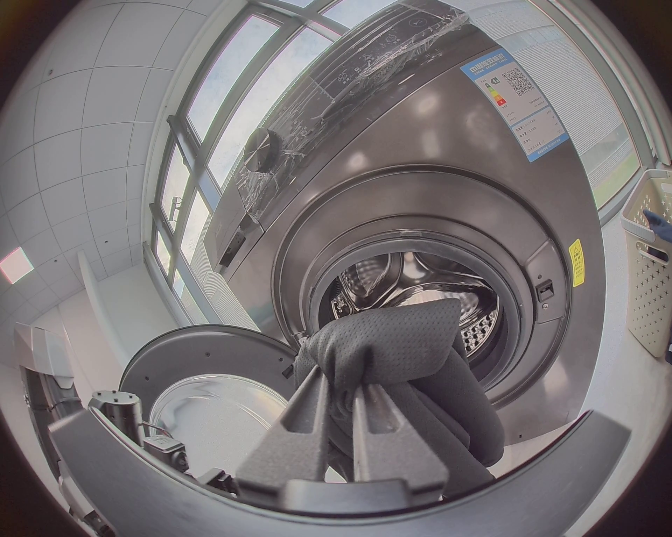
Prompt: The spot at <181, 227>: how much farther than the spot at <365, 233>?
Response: ~1649 millimeters

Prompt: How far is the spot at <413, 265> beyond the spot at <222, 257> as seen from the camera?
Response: ~142 millimeters

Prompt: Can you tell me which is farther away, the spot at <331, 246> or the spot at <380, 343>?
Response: the spot at <331, 246>

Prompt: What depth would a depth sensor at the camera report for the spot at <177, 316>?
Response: ~2702 millimeters

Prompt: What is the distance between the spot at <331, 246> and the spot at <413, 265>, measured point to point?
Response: ~318 millimeters

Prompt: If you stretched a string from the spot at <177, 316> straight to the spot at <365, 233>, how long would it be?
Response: ~4069 millimeters

